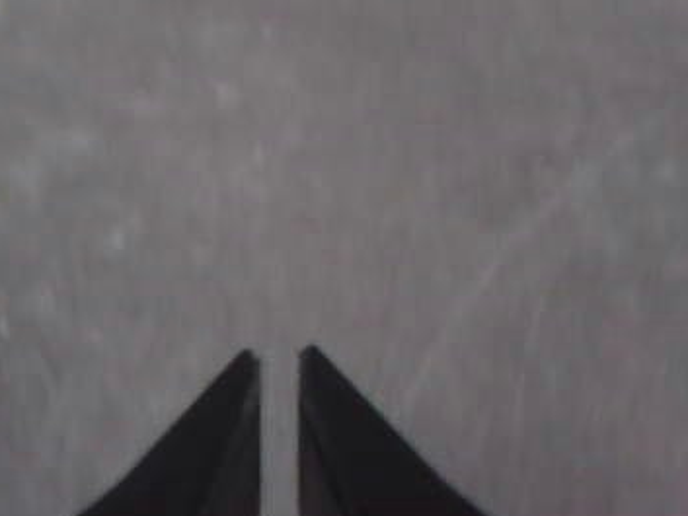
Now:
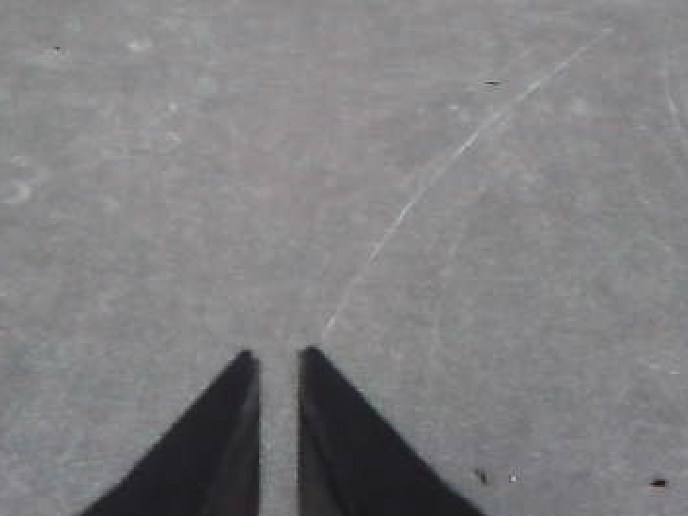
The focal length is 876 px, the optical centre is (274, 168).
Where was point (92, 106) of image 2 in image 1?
[182, 154]
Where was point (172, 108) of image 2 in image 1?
[258, 158]
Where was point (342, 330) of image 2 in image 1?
[425, 394]
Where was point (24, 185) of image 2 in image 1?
[118, 234]
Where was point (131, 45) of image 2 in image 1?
[220, 93]
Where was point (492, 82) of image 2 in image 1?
[578, 140]
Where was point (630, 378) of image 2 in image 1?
out of view
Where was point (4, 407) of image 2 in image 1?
[99, 457]
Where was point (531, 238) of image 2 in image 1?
[616, 307]
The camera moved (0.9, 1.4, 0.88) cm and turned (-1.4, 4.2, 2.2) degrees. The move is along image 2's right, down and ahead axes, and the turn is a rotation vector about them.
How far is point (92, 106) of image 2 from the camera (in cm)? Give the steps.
Same point in image 1: (182, 154)
Lens distortion: small
Without the rotation = (182, 154) rotated by (1.4, -4.2, -2.2) degrees = (115, 137)
Parallax in y = 137 − 106 = 31 px
Pixels from centre = 137 − 168 = -31 px
Depth = (focal length × move down − pixels from centre × move ahead) ÷ parallax = (876 × 1.4 − (-31) × 0.88) ÷ 31 = (1226.4 − (-27.28)) ÷ 31 = 1253.68 ÷ 31 = 40.4 cm
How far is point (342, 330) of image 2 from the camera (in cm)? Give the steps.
Same point in image 1: (425, 394)
Lens distortion: small
Without the rotation = (425, 394) rotated by (1.4, -4.2, -2.2) degrees = (367, 365)
Parallax in y = 365 − 330 = 35 px
Pixels from centre = 365 − 168 = 197 px
Depth = (focal length × move down − pixels from centre × move ahead) ÷ parallax = (876 × 1.4 − 197 × 0.88) ÷ 35 = (1226.4 − 173.36) ÷ 35 = 1053.04 ÷ 35 = 30.1 cm
